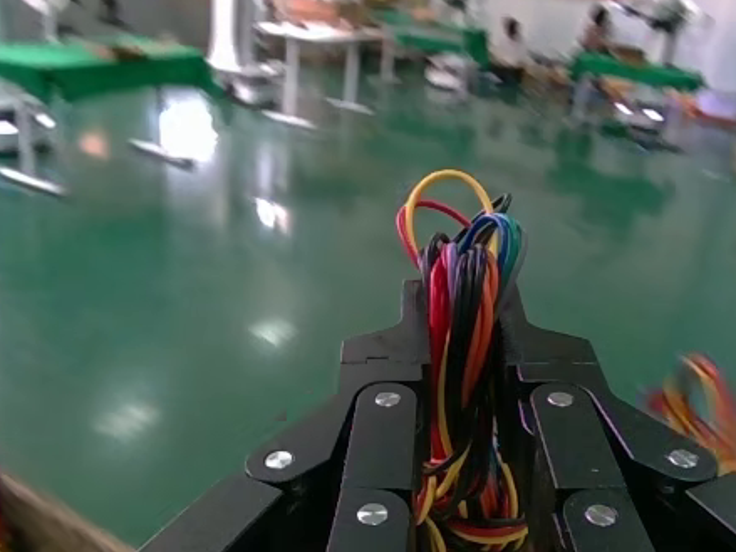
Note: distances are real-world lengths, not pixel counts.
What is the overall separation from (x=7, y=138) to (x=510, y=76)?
543.6 cm

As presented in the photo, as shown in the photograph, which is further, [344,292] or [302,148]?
[302,148]

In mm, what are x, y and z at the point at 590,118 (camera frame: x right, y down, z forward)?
(2157, -1518, 6975)

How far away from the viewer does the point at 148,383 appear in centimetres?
240.4

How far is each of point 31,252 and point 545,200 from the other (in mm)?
2982

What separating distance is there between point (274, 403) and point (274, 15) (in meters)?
5.053

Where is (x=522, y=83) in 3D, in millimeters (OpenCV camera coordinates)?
(1703, -2114, 8002)

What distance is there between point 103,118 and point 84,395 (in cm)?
345.9

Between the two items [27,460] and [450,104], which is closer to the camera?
[27,460]

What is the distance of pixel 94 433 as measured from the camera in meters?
2.165

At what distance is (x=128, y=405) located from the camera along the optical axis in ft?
7.537

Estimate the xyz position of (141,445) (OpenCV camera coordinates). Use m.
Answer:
(-0.646, 0.488, 2.127)

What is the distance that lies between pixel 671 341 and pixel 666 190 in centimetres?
226.8

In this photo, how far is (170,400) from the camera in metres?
2.336

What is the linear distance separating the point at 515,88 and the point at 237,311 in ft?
19.677

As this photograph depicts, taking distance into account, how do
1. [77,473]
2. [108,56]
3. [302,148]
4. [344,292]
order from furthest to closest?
[302,148], [108,56], [344,292], [77,473]

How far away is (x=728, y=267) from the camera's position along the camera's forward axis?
12.691ft

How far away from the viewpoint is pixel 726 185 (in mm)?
5267

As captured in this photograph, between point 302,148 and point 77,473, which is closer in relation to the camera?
point 77,473

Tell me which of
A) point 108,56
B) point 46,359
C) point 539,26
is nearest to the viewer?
point 46,359

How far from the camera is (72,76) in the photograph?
11.726 ft

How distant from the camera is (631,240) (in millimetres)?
4157

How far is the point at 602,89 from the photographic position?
7.377 m
